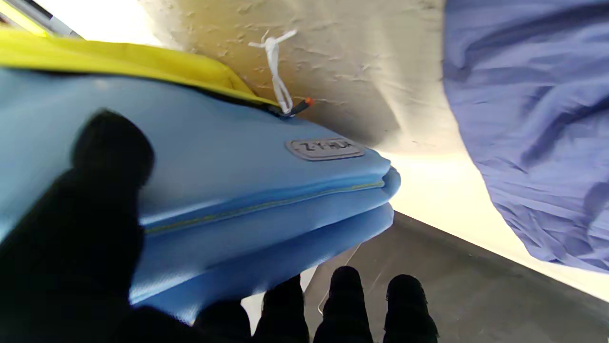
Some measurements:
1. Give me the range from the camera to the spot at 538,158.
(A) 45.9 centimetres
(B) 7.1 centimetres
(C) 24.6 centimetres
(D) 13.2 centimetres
D
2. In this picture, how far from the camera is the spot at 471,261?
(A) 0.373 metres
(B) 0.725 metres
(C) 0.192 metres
A
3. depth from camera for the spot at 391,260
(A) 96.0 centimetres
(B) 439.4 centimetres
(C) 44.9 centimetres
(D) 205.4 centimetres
C
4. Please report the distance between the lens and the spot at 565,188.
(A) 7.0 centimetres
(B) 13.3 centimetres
B
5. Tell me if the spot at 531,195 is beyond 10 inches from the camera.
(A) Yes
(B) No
B
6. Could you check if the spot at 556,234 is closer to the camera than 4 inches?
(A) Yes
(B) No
B
